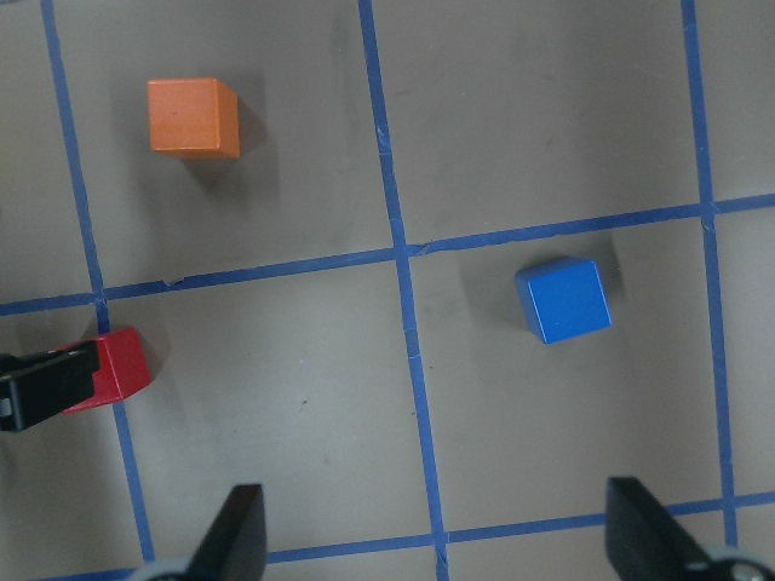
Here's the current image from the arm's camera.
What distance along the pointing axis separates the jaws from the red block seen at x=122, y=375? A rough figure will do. 26 cm
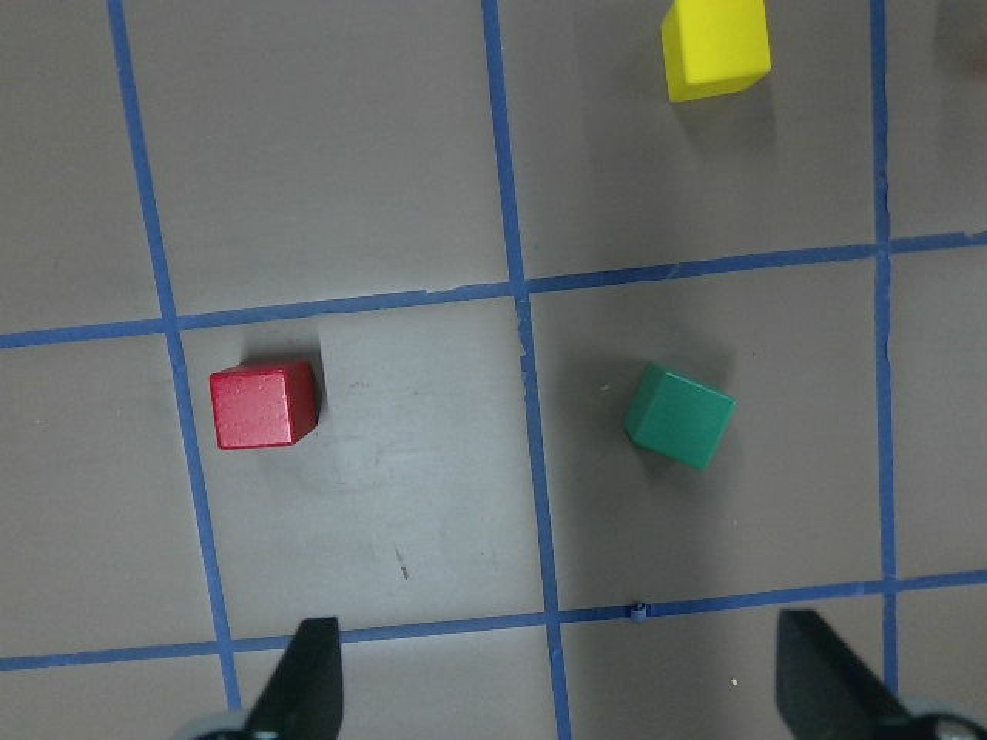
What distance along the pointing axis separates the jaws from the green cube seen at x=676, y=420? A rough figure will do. 28 cm
